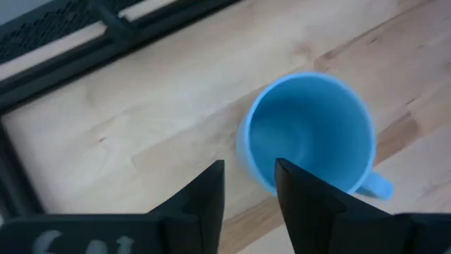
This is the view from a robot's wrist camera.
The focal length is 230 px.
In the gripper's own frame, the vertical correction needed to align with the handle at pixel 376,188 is 3.7 cm down.
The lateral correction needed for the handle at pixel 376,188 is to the right.
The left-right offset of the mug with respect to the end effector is 6.6 cm right.
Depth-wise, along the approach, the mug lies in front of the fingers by 11.5 cm.
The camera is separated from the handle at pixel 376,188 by 15.8 cm.
